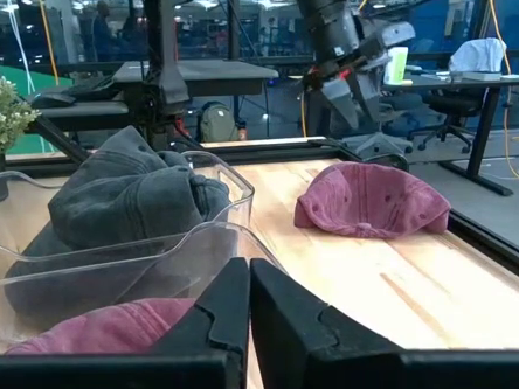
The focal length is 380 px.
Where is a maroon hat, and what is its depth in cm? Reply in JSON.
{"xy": [365, 200], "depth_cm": 51.6}
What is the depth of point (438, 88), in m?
2.336
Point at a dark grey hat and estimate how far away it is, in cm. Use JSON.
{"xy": [133, 199], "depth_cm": 31.7}
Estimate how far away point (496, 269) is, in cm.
40.6
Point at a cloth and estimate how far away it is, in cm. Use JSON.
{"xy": [120, 328], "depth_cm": 25.1}
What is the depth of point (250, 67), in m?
1.229
